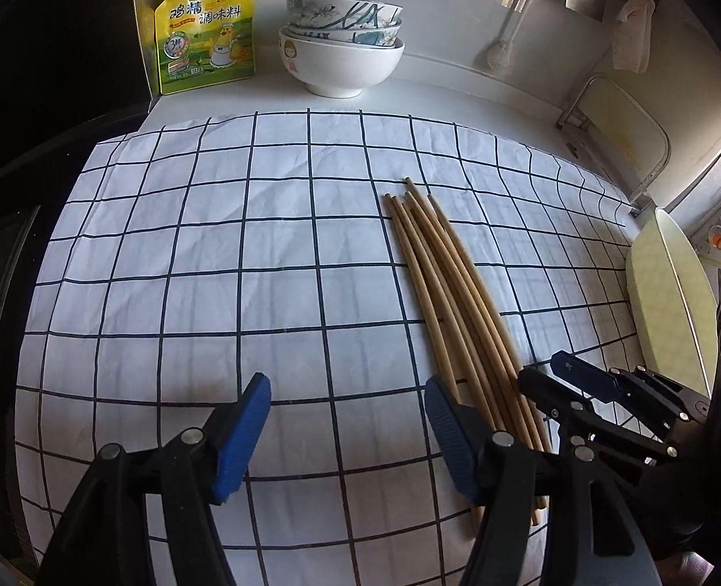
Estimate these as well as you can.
the point at <293, 391>/the point at <556, 111> closer to camera: point at <293, 391>
distance from camera to the point at <329, 556> (metres): 0.11
the point at <350, 532> depth estimate (metres): 0.12
